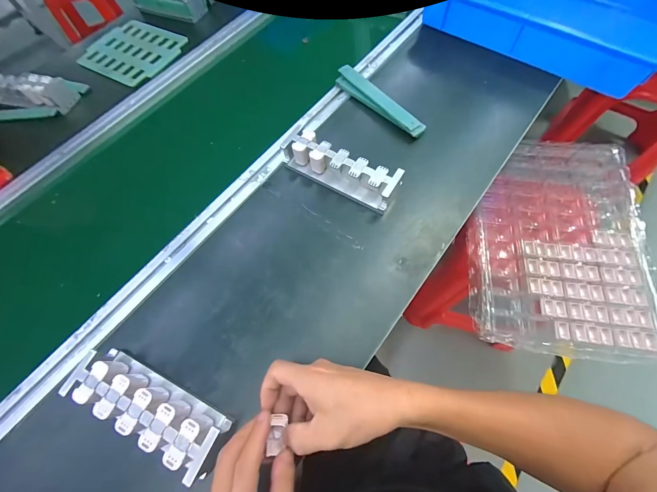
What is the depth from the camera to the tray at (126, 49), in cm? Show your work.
Opposite edges: (77, 62), (188, 40)
Real size across the view ≈ 25.9 cm
Apparent size = √((188 − 77)² + (62 − 40)²) = 113 px
Focal length ≈ 280 px
Distance from the camera = focal length × real size ÷ apparent size = 280 × 25.9 ÷ 113 = 64.2 cm
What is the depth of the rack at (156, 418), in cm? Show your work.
Opposite edges: (69, 375), (206, 475)
Real size across the view ≈ 19.4 cm
Apparent size = √((206 − 69)² + (475 − 375)²) = 170 px
Distance from the camera = focal length × real size ÷ apparent size = 280 × 19.4 ÷ 170 = 32.0 cm
